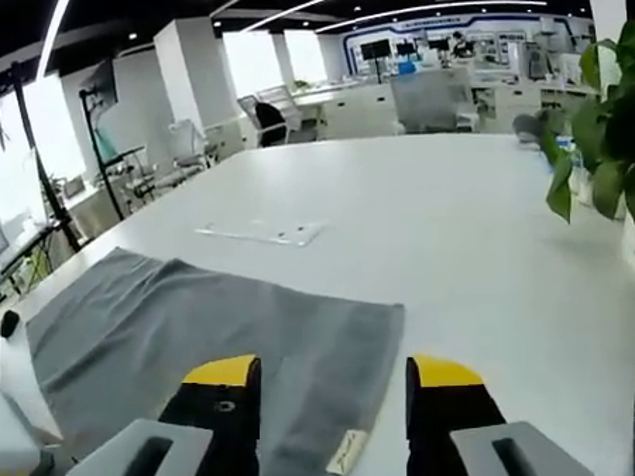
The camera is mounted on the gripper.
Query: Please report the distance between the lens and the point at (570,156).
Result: 24.8 centimeters.
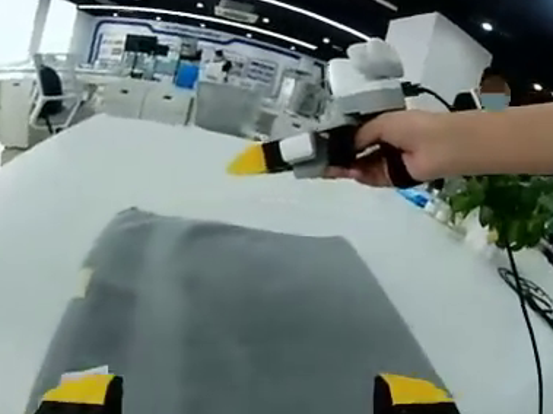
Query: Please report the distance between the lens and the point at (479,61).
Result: 304.8 centimeters.
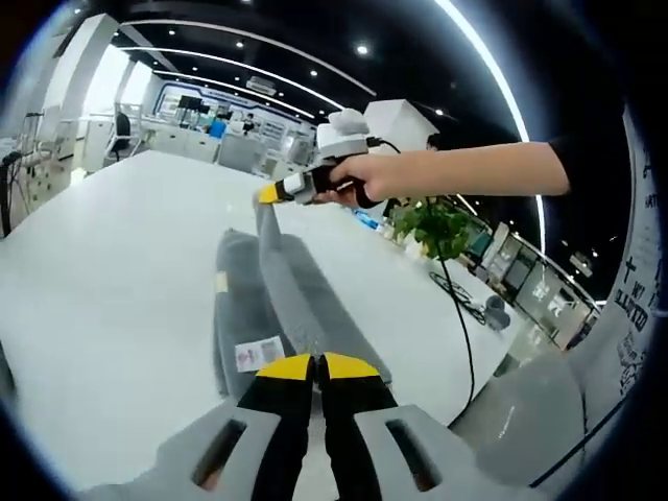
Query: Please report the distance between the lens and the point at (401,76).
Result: 251.4 centimeters.
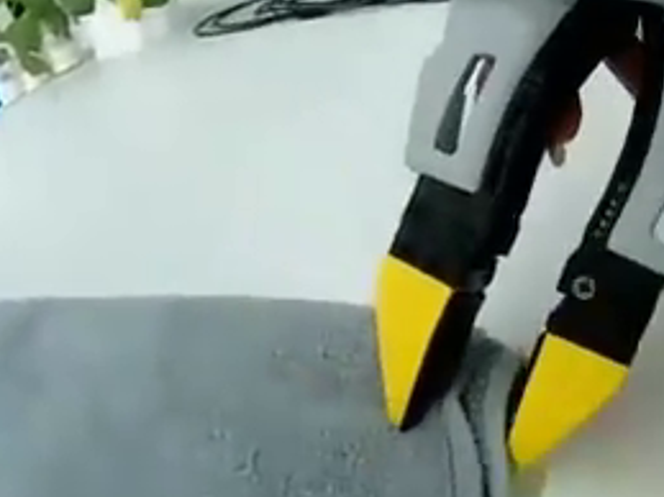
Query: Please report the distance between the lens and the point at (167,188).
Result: 31.1 centimeters.
